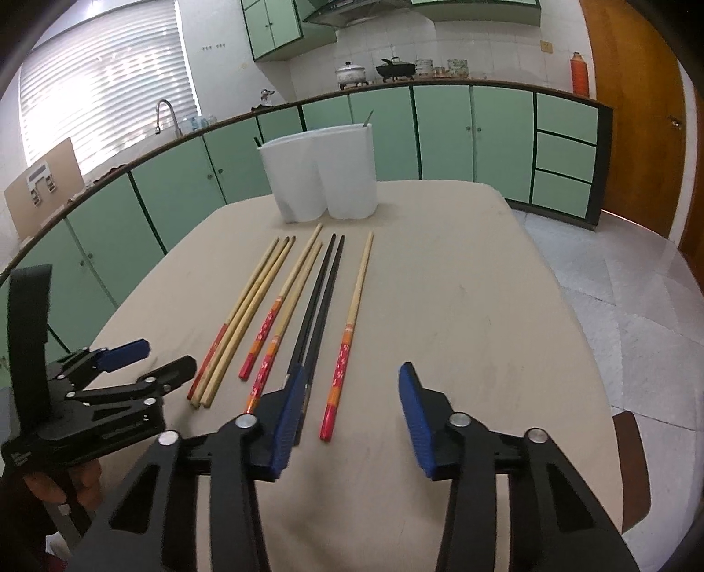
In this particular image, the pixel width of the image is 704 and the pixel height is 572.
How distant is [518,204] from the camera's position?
1.345 m

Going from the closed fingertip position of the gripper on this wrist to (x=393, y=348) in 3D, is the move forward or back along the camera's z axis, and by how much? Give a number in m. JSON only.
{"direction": "forward", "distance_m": 0.054}

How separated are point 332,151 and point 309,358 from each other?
242 millimetres

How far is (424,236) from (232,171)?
1.620m

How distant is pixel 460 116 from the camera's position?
1.194 meters

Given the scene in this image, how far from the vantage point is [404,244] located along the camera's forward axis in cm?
28.3

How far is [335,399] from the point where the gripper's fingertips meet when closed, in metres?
0.039

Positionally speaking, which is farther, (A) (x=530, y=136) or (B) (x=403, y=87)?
(B) (x=403, y=87)

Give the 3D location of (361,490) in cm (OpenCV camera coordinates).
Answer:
(0.5, 9.9, 11.5)

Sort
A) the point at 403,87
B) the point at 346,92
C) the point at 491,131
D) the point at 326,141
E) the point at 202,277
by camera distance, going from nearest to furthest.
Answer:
1. the point at 326,141
2. the point at 202,277
3. the point at 491,131
4. the point at 403,87
5. the point at 346,92

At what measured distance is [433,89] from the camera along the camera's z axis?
1164mm

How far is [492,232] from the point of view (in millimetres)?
275

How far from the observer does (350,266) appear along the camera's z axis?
267 mm

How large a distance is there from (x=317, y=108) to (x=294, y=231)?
6.172ft

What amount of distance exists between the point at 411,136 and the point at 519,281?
1.630 m

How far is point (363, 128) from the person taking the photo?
10.56 inches

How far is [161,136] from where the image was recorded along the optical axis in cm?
132.6

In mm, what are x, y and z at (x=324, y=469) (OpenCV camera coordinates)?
(-15, 93, 127)

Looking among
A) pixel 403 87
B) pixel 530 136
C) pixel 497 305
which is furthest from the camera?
pixel 403 87

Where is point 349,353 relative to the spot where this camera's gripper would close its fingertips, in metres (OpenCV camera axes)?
(-0.003, 0.001, 0.057)

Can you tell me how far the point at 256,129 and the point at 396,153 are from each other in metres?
0.979

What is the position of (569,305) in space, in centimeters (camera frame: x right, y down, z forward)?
(18.6, 0.5, 17.6)

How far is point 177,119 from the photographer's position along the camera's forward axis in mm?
1390

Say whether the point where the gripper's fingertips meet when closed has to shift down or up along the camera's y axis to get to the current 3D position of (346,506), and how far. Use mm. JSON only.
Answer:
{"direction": "down", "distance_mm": 69}

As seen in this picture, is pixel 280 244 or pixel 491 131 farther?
pixel 491 131

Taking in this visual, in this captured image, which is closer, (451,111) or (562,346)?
(562,346)

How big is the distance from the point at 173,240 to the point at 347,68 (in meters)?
1.730
